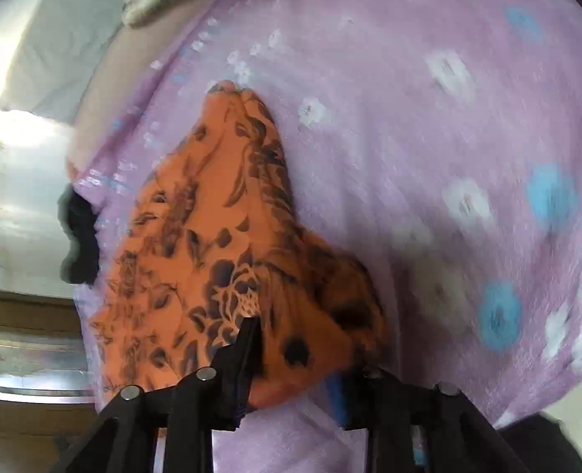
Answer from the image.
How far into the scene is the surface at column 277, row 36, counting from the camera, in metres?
0.228
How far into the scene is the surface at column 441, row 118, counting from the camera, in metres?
0.106
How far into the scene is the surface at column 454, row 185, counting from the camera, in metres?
0.098
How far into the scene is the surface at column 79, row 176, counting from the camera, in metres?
0.552
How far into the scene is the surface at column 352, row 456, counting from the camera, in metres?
0.096
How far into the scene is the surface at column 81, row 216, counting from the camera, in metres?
0.621
